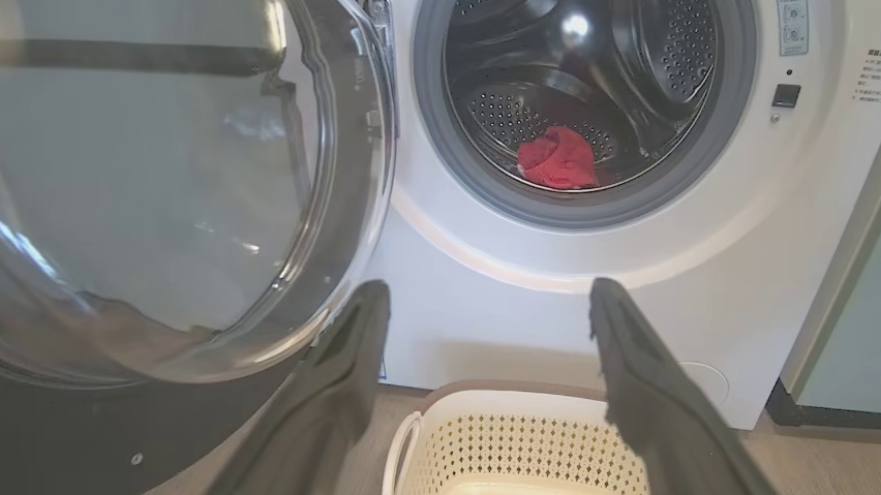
[request] Check whether the width of the clothes at <557, 159> is under 5 cm. Write 1 for yes and 0 for no.
[reply] 0
[request] Give me the range from the camera to the clothes at <557, 159>.
[reply] 55.8 cm
